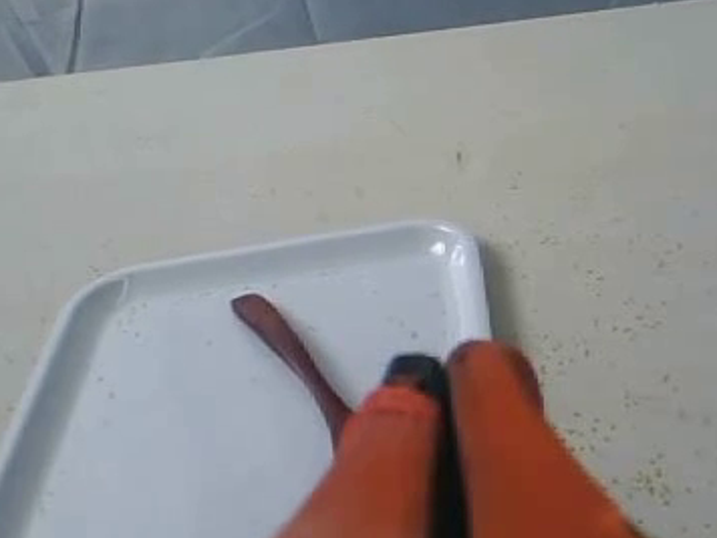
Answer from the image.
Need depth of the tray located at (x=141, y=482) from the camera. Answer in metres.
0.393 metres

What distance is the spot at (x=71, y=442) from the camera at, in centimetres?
41.7 centimetres

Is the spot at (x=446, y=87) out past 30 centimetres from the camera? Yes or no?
yes

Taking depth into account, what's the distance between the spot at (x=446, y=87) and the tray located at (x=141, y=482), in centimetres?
31.4 centimetres

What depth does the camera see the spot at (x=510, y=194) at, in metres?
0.498 metres

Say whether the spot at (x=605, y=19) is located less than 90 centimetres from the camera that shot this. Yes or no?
yes

